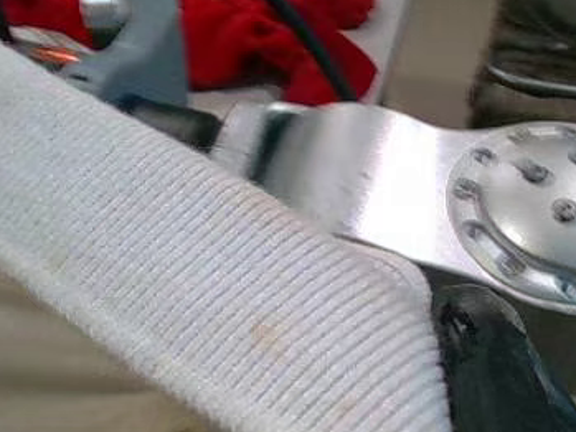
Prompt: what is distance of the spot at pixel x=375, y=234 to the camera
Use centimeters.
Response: approx. 13.4 cm

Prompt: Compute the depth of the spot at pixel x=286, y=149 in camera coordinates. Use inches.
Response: approx. 6.3 in

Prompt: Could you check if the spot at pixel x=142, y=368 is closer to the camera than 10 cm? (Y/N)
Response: Y

